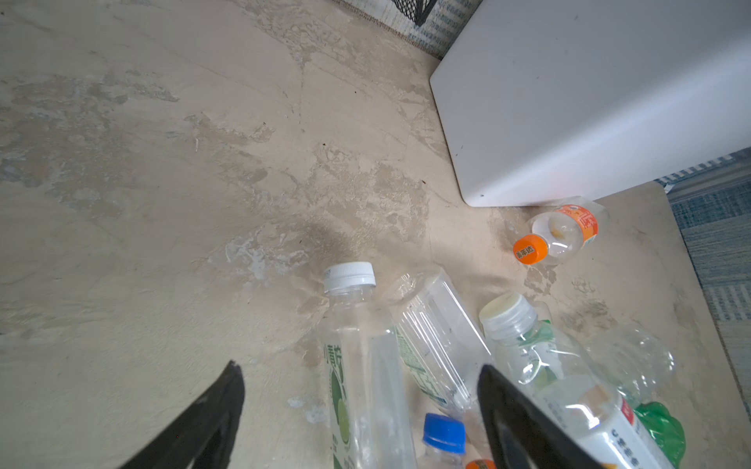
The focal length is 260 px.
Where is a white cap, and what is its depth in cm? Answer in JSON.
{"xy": [350, 274], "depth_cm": 19.0}
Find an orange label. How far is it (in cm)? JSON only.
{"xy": [577, 212], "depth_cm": 33.2}
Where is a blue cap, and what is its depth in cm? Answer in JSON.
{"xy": [442, 432], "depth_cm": 19.6}
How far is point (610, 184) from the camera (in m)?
0.330
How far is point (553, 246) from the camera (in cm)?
33.1
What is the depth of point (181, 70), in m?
0.244
